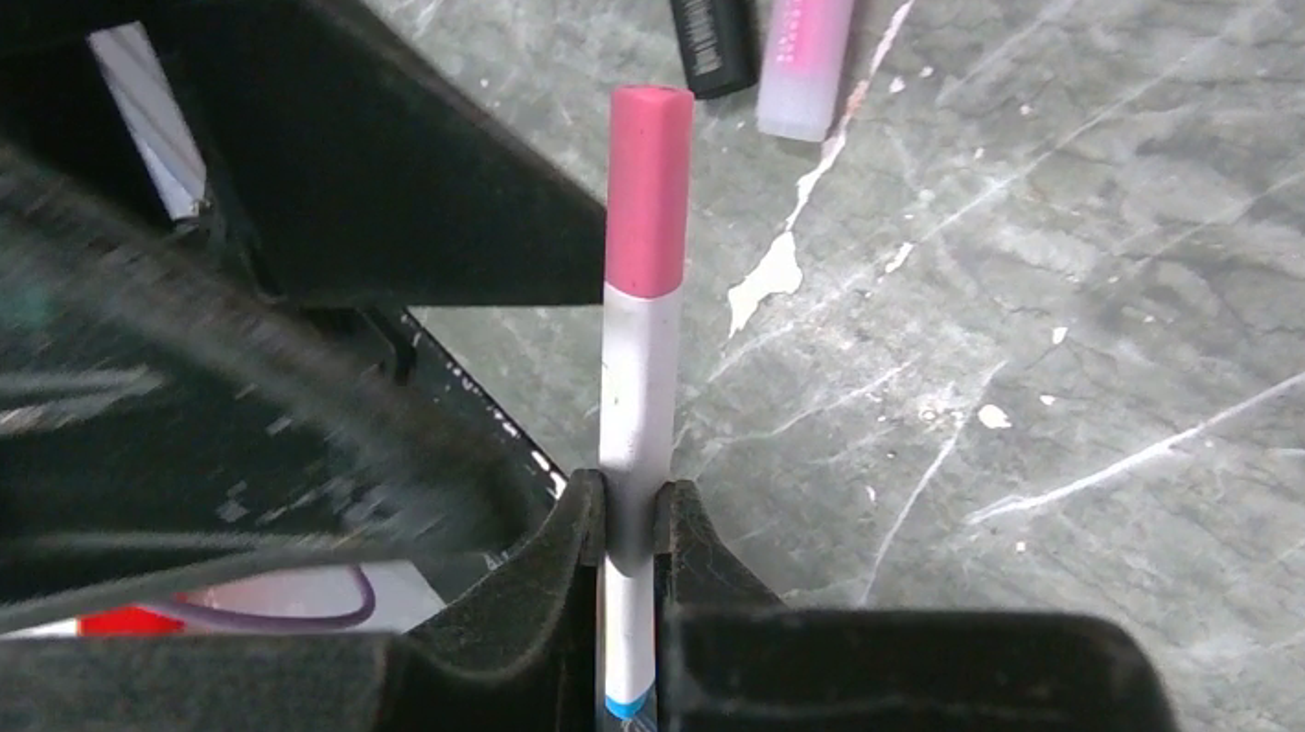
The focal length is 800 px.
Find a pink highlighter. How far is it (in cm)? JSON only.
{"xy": [812, 43], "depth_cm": 21.9}
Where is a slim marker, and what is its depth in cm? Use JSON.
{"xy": [637, 401], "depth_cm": 13.1}
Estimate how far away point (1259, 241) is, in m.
0.179
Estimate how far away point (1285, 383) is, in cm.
18.1
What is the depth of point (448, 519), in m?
0.086
